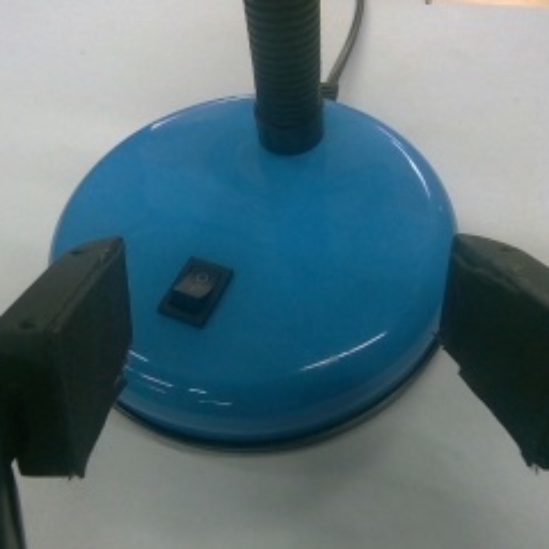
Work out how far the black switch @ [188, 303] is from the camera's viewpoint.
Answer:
around 14.4 cm
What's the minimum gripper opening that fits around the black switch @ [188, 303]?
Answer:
around 1.4 cm
